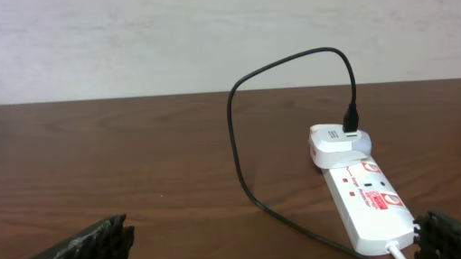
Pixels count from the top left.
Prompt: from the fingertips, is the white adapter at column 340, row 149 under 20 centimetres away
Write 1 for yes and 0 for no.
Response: 0

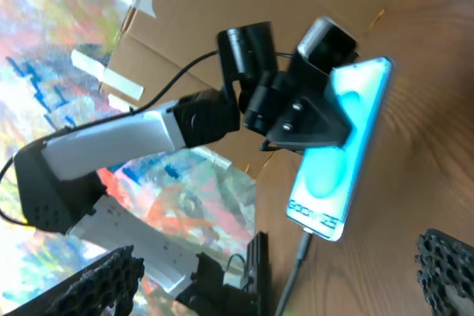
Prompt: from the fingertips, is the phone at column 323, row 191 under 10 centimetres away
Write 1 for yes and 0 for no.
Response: 0

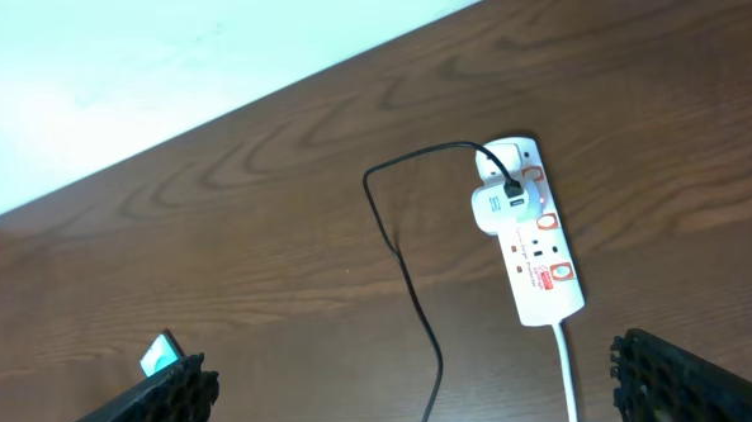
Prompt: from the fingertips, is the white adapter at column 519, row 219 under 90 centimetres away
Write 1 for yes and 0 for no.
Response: 1

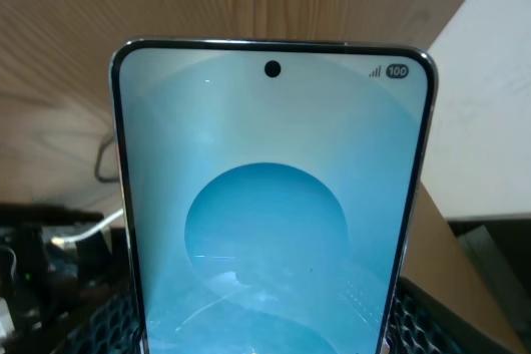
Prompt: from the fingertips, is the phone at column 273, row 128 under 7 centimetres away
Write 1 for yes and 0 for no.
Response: 1

